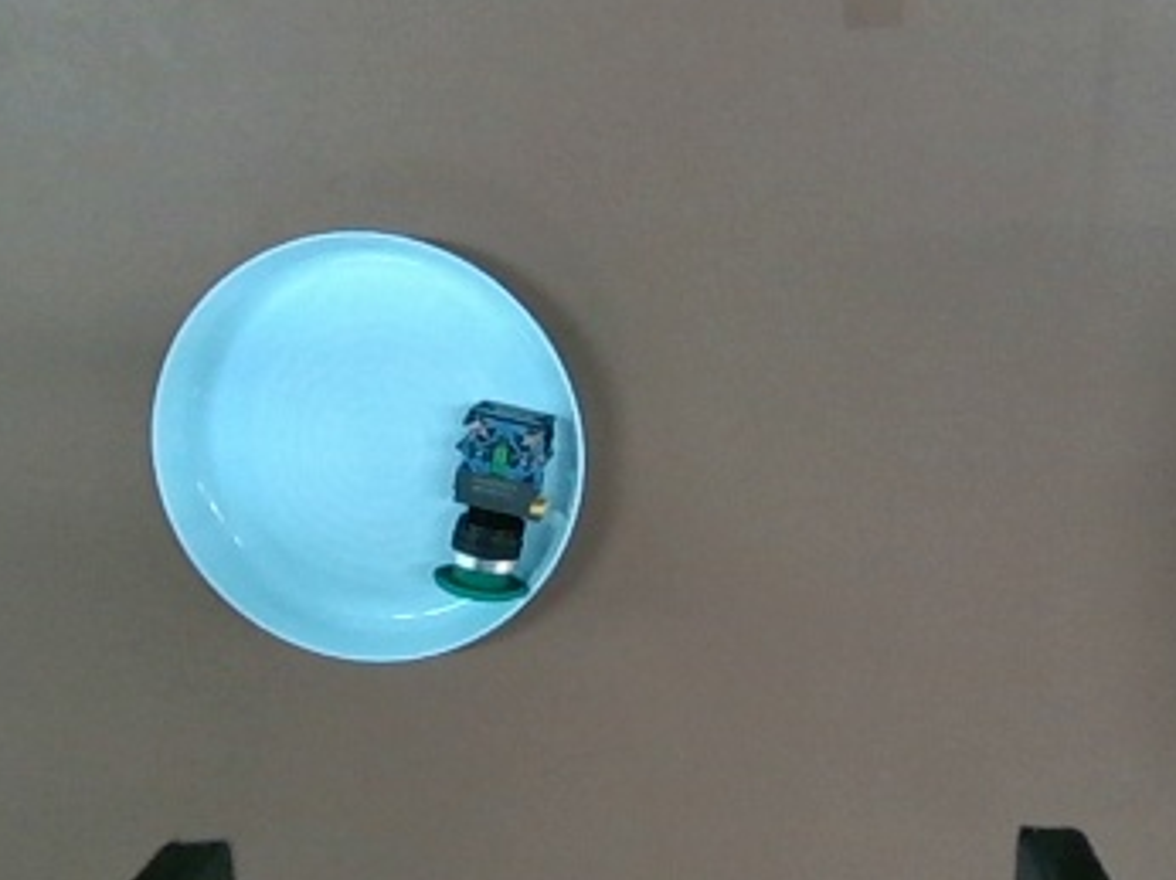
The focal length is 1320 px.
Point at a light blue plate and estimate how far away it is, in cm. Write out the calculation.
Position in the image: (317, 385)
Edges: (154, 446), (582, 446)
Apparent span = 582 - 154 = 428 px
True span ~ 18.3 cm
Depth = focal length * true span / apparent span = 1320 * 18.3 / 428 = 56.4 cm
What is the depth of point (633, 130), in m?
0.54
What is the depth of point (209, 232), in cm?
56.0
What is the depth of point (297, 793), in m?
0.60
